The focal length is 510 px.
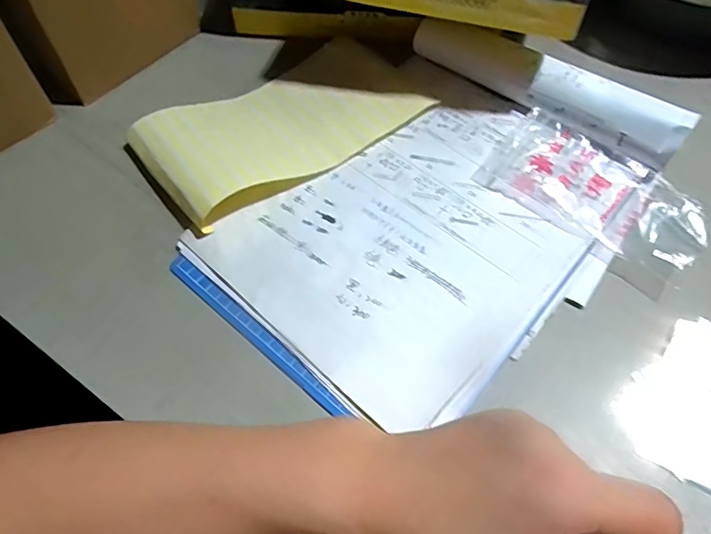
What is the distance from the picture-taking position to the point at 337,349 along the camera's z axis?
12.41 inches

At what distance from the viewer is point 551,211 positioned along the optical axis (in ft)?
1.19

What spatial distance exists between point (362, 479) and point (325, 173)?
0.23 m

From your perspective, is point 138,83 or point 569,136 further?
point 138,83

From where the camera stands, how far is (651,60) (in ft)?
1.57

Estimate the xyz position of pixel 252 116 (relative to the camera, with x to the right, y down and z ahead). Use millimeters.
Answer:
(-82, -120, 407)

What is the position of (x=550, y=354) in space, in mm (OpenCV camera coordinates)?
(121, 54, 325)

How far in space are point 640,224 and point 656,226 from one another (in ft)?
0.03

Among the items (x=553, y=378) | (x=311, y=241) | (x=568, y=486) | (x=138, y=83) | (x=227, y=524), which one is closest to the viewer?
(x=568, y=486)

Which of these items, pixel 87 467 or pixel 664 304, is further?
pixel 664 304

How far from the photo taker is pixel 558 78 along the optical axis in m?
0.39

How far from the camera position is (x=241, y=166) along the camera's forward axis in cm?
35.4

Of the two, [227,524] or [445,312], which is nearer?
[227,524]

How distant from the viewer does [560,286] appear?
0.34m

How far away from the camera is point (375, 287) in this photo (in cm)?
34.1

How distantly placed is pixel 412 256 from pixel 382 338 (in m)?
0.07

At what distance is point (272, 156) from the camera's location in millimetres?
371

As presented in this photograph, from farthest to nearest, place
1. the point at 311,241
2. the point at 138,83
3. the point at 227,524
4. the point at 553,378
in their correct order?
the point at 138,83, the point at 311,241, the point at 553,378, the point at 227,524

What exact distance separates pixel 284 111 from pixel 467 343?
23.8 centimetres

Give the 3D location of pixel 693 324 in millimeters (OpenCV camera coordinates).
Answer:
(210, 36, 329)

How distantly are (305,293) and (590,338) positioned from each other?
0.602ft

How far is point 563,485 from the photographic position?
0.20m

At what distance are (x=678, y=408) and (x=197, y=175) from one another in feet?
1.10
